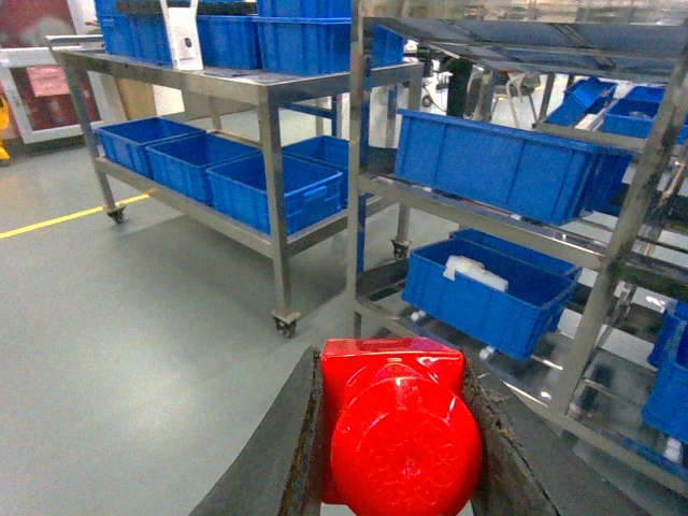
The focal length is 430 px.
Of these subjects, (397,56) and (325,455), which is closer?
(325,455)

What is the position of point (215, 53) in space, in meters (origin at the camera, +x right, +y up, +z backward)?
(-0.505, 0.820, -1.624)

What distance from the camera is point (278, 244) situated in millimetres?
1418

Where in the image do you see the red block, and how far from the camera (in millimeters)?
(398, 425), 73 millimeters

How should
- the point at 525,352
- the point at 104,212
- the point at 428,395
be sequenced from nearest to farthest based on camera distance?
the point at 428,395 → the point at 525,352 → the point at 104,212

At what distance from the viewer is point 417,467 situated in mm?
70

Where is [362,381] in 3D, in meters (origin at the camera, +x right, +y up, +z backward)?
(0.003, -0.022, -0.087)

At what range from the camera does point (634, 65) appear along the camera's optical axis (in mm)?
1010

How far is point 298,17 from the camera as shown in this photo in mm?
1357

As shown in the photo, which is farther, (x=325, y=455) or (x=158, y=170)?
(x=158, y=170)

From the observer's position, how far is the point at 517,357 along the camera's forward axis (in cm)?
116.0

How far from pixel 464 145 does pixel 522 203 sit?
0.190m

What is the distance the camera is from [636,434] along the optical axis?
1.062 meters

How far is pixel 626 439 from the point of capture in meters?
0.957

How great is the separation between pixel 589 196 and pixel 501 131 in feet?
0.849

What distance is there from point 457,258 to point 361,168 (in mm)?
373

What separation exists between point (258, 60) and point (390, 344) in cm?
172.2

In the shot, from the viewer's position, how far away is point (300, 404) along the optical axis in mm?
74
